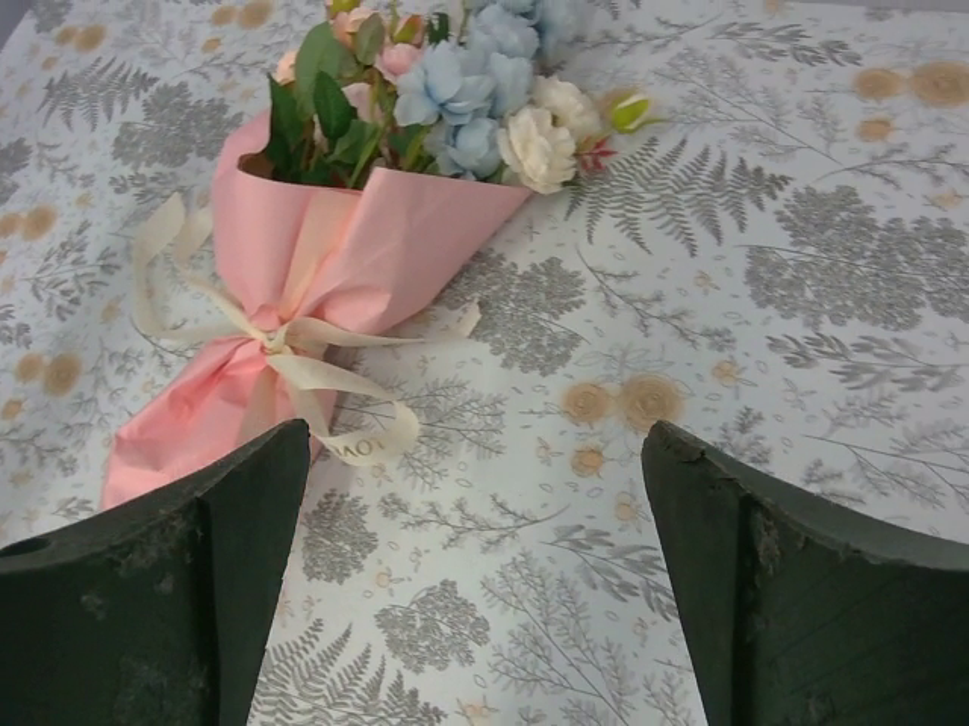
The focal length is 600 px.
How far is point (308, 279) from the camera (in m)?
0.376
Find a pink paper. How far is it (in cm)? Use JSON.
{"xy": [409, 230], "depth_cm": 37.2}
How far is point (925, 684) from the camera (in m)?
0.060
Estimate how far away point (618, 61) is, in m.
0.477
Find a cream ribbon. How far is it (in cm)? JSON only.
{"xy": [170, 227], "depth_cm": 54.1}
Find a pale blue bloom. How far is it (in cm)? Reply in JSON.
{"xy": [448, 86], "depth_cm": 37.2}
